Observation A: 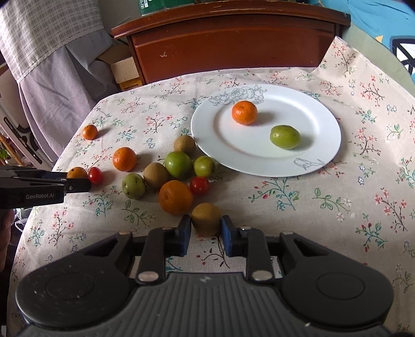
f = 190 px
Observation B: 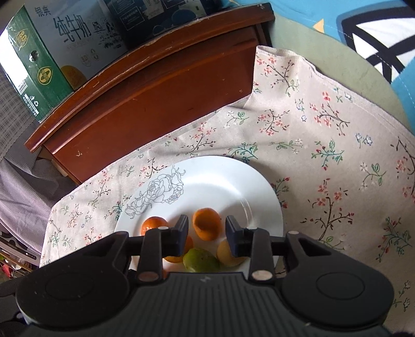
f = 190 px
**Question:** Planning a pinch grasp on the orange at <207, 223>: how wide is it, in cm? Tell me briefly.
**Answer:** About 2.8 cm, judging by the image.

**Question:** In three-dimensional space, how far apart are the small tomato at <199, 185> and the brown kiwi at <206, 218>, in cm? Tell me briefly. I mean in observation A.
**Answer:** Estimated: 5.1 cm.

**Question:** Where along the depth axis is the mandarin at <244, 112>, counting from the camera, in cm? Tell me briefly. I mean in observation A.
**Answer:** Roughly 23.6 cm.

